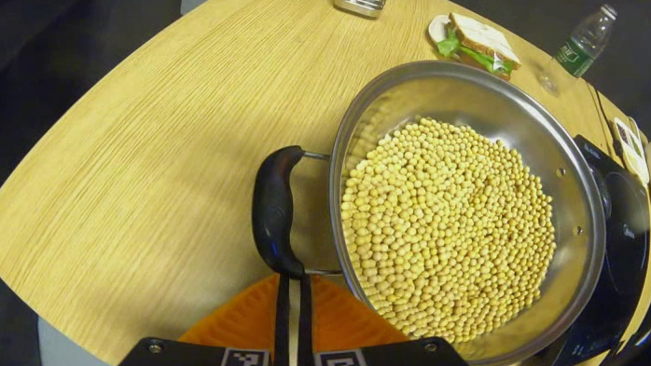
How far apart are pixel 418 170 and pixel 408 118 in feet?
0.167

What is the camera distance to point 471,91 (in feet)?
0.755

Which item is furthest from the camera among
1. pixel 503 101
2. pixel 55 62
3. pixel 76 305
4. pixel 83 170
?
pixel 55 62

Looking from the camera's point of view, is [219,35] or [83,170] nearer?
[83,170]

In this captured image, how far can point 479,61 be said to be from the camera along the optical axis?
1.009ft

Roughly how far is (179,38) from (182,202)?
185 mm

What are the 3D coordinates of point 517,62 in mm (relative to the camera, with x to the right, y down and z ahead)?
(273, -169, 314)

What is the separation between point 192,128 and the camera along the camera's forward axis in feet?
0.637

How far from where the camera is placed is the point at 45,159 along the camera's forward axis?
145 millimetres

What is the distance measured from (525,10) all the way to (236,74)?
659mm

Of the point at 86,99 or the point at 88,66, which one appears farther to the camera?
the point at 88,66

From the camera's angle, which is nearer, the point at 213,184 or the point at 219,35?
the point at 213,184

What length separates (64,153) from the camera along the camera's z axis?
0.153m

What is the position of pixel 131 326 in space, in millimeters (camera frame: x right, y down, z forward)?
(-108, 105, 128)

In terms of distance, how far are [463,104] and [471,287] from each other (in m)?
0.176

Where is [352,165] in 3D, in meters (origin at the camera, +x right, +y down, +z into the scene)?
(0.019, -0.014, 0.208)

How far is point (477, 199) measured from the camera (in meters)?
0.229

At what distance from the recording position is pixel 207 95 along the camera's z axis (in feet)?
0.687

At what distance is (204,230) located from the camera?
169 millimetres

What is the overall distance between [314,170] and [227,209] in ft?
0.225

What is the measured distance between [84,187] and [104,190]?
0.057 feet

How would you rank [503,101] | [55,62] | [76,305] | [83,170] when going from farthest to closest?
[55,62], [503,101], [83,170], [76,305]

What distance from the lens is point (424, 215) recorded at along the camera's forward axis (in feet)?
0.698
